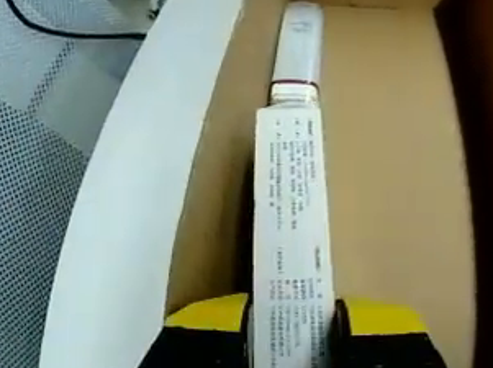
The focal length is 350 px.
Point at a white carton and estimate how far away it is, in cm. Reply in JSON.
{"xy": [290, 210], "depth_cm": 11.8}
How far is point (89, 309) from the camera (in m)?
0.162
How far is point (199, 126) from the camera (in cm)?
22.4
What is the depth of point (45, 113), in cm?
22.2
